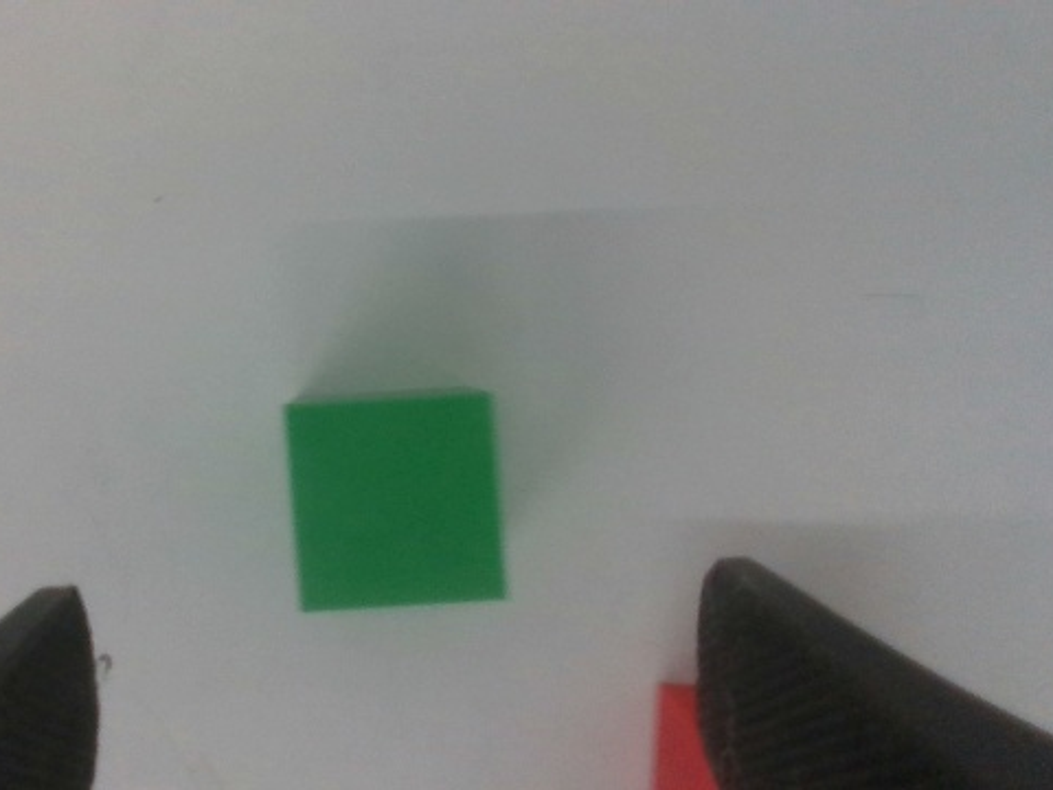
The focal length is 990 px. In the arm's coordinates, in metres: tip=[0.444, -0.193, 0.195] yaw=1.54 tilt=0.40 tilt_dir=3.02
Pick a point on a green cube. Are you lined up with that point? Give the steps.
Green cube: at (391, 453)
Going straight down, the gripper lands at: (385, 528)
Error right in the picture ≈ 0.002 m
Error up in the picture ≈ 0.017 m
Picture right, in the arm's axes = (cos(yaw), sin(yaw)) = (cos(1.54), sin(1.54)) = (0.031, 1.000)
Picture up, in the arm's axes = (-sin(yaw), cos(yaw)) = (-1.000, 0.031)
Move = error right · picture right + error up · picture up = 0.002 · (0.031, 1.000) + 0.017 · (-1.000, 0.031) = (-0.017, 0.003) m
Target = tip + move = (0.444, -0.193) + (-0.017, 0.003) = (0.427, -0.190) m
Distance to move = √((-0.017)² + 0.003²) = 0.017 m
Lined up (within 0.02 m)? 0.017 < 0.02, so yes
